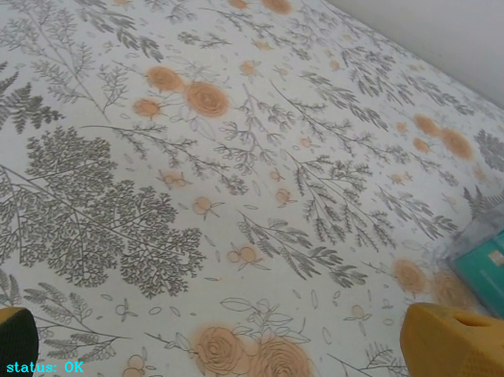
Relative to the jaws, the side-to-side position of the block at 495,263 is 22.3 cm right.
